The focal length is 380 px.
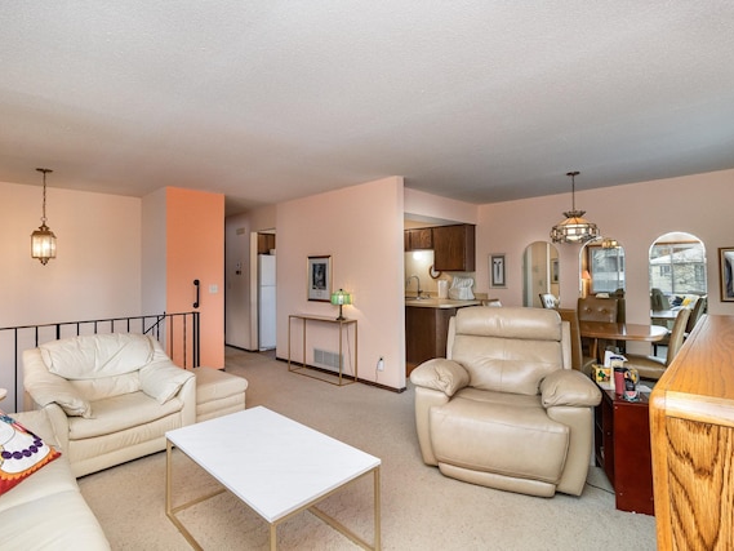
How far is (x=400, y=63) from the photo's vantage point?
6.95 ft

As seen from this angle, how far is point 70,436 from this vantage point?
2.39m

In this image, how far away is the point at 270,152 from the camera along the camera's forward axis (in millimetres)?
3591

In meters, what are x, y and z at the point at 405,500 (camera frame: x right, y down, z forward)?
(0.23, 1.35, 2.30)

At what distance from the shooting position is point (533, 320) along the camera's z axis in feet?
9.62

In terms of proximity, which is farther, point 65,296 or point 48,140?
point 65,296

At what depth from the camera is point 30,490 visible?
154cm

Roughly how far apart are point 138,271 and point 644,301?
7027mm

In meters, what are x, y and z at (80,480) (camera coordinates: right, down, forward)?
(-1.91, 1.37, 2.45)

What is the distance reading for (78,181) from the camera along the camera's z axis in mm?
4456

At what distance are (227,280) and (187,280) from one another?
2.20 meters

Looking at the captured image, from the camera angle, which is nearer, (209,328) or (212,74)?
(212,74)

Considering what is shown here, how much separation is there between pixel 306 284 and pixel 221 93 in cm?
352

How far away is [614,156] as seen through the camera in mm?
3974

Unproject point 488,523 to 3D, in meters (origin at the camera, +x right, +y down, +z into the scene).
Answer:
(0.65, 1.34, 2.10)

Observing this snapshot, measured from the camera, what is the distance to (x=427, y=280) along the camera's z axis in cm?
760

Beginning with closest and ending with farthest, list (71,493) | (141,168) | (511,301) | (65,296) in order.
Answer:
(71,493)
(141,168)
(65,296)
(511,301)

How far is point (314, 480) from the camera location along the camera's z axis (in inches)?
64.7

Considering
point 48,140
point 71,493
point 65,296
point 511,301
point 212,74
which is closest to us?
point 71,493

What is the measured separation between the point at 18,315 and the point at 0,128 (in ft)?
9.27

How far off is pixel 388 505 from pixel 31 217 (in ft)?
17.7

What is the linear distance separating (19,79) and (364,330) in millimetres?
3896

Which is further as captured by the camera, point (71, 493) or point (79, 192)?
point (79, 192)
